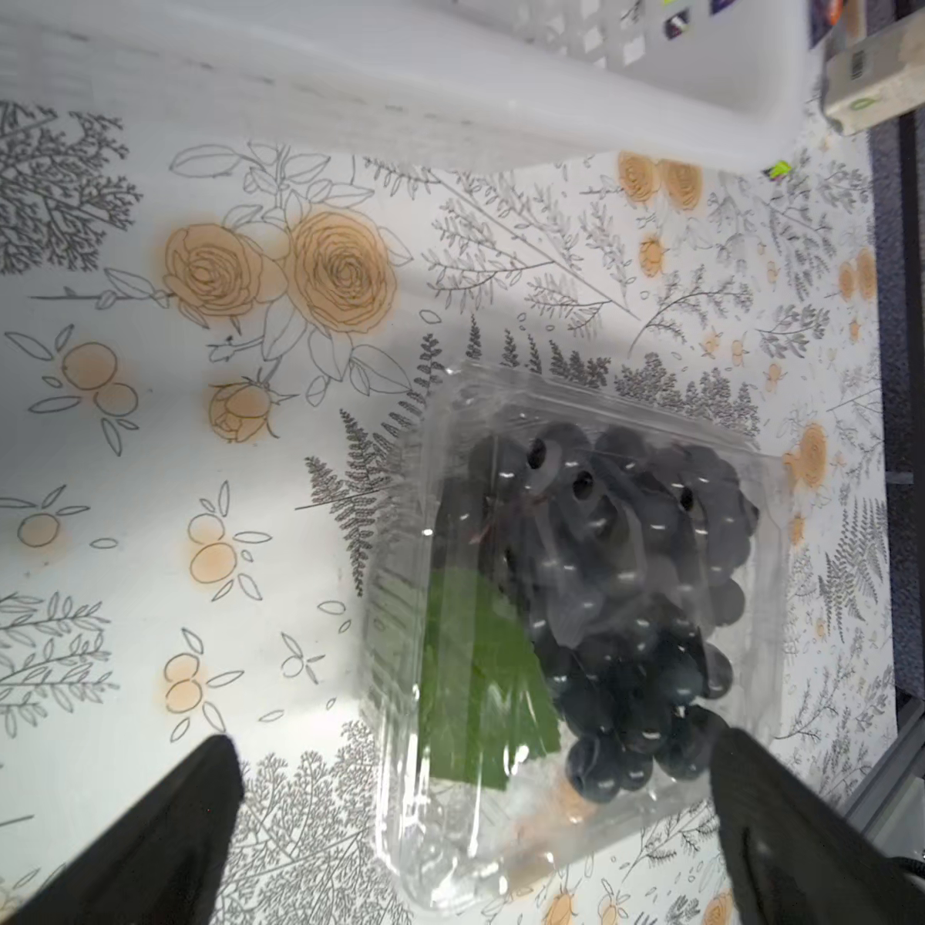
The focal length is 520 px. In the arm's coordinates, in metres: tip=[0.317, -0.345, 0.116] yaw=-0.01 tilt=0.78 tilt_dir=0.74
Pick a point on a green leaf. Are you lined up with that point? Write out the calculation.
Green leaf: at (489, 714)
Going straight down, the gripper lands at: (300, 630)
Gap right in the picture ≈ 0.033 m
Gap up in the picture ≈ -0.014 m
Picture right, in the arm's axes = (cos(yaw), sin(yaw)) = (cos(-0.01), sin(-0.01)) = (1.000, -0.010)
Picture up, in the arm's axes = (-sin(yaw), cos(yaw)) = (0.010, 1.000)
Move = gap right × picture right + gap up × picture up = 0.033 × (1.000, -0.010) + (-0.014) × (0.010, 1.000) = (0.033, -0.014) m
Target = tip + move = (0.317, -0.345) + (0.033, -0.014) = (0.350, -0.359) m
Distance to move = √(0.033² + (-0.014)²) = 0.036 m
Lined up (within 0.02 m)? 0.036 ≥ 0.02, so no
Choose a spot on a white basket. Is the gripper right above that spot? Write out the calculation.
White basket: at (479, 85)
Going straight down, the gripper lands at: (300, 630)
Gap right in the picture ≈ -0.006 m (as if seen from straight overhead; perspective puts the point's pixel right of the landing spot)
Gap up in the picture ≈ 0.108 m
Picture right, in the arm's axes = (cos(yaw), sin(yaw)) = (cos(-0.01), sin(-0.01)) = (1.000, -0.010)
Picture up, in the arm's axes = (-sin(yaw), cos(yaw)) = (0.010, 1.000)
Move = gap right × picture right + gap up × picture up = -0.006 × (1.000, -0.010) + 0.108 × (0.010, 1.000) = (-0.005, 0.108) m
Target = tip + move = (0.317, -0.345) + (-0.005, 0.108) = (0.312, -0.237) m
Distance to move = √((-0.005)² + 0.108²) = 0.108 m
Lined up (within 0.02 m)? 0.108 ≥ 0.02, so no
